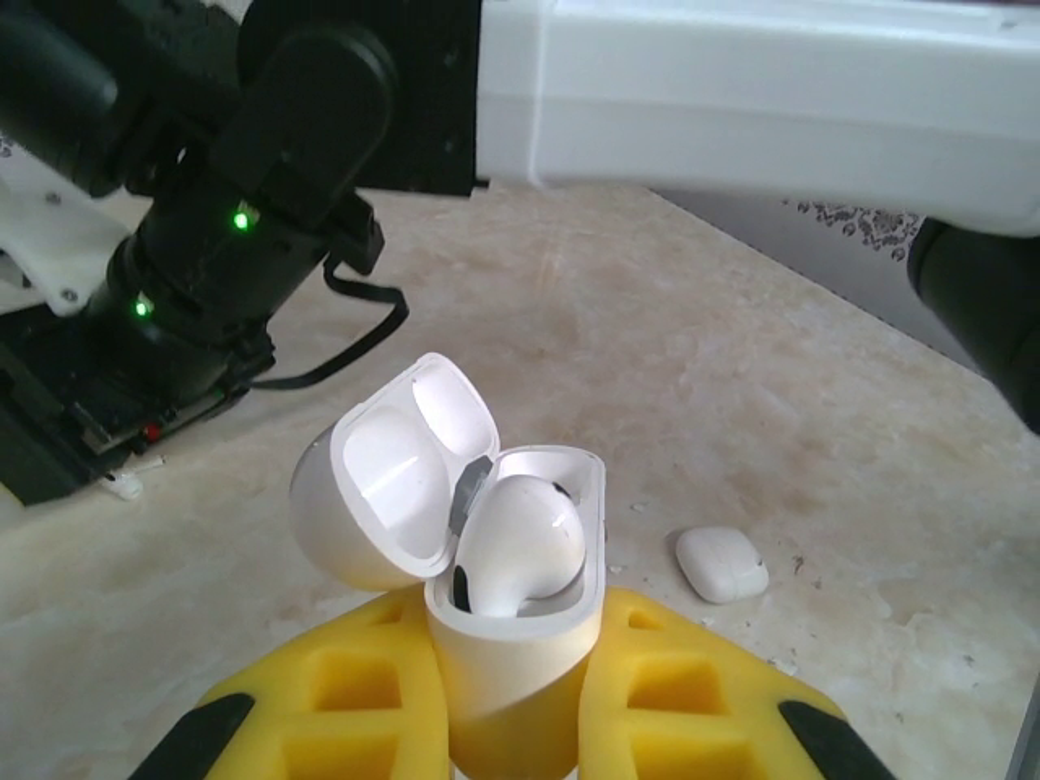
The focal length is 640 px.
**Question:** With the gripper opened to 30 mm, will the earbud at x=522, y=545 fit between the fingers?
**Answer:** Yes

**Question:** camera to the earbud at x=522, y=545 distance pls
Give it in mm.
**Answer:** 72

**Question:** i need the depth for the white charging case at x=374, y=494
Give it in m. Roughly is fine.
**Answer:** 0.07

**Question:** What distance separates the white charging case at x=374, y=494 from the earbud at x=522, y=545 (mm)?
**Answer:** 18

